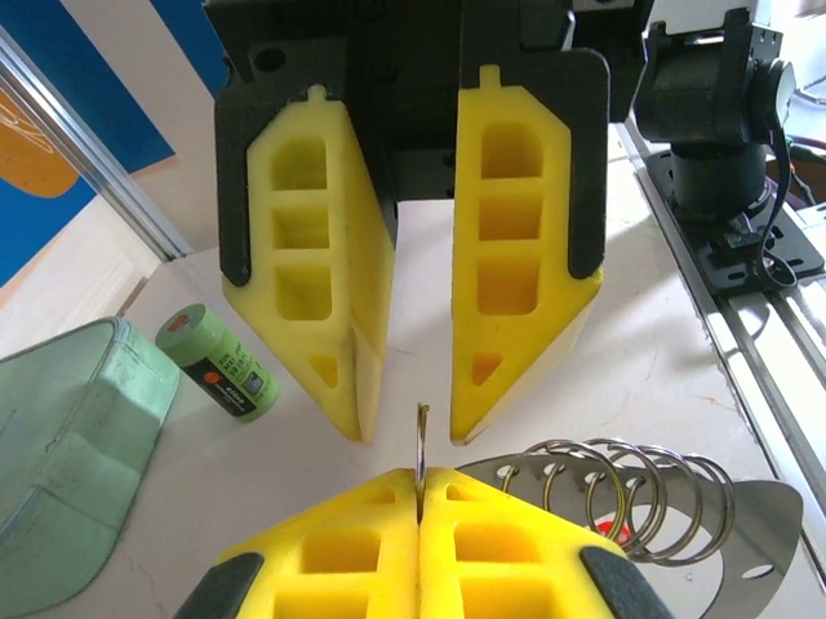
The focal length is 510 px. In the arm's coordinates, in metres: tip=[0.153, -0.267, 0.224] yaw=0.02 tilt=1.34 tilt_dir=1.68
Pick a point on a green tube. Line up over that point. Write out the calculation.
Green tube: pixel (217, 365)
Spot straight below the gripper: below the image
Offset right in the image ≈ -0.236 m
Offset up in the image ≈ 0.242 m
Image right, in the arm's axes = (cos(yaw), sin(yaw)) = (cos(0.02), sin(0.02)) = (1.000, 0.020)
Image up, in the arm's axes = (-sin(yaw), cos(yaw)) = (-0.020, 1.000)
Move = offset right × image right + offset up × image up = -0.236 × (1.000, 0.020) + 0.242 × (-0.020, 1.000) = (-0.241, 0.237) m
New position = tip + move = (0.153, -0.267) + (-0.241, 0.237) = (-0.088, -0.030) m
Distance to move = √((-0.241)² + 0.237²) = 0.338 m
Lined up to begin with (within 0.02 m)? 0.338 ≥ 0.02, so no
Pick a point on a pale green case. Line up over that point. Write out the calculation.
Pale green case: pixel (65, 427)
Spot straight below the gripper: below the image
Offset right in the image ≈ -0.365 m
Offset up in the image ≈ 0.206 m
Image right, in the arm's axes = (cos(yaw), sin(yaw)) = (cos(0.02), sin(0.02)) = (1.000, 0.020)
Image up, in the arm's axes = (-sin(yaw), cos(yaw)) = (-0.020, 1.000)
Move = offset right × image right + offset up × image up = -0.365 × (1.000, 0.020) + 0.206 × (-0.020, 1.000) = (-0.369, 0.199) m
New position = tip + move = (0.153, -0.267) + (-0.369, 0.199) = (-0.216, -0.068) m
Distance to move = √((-0.369)² + 0.199²) = 0.419 m
Lined up to begin with (within 0.02 m)? 0.419 ≥ 0.02, so no
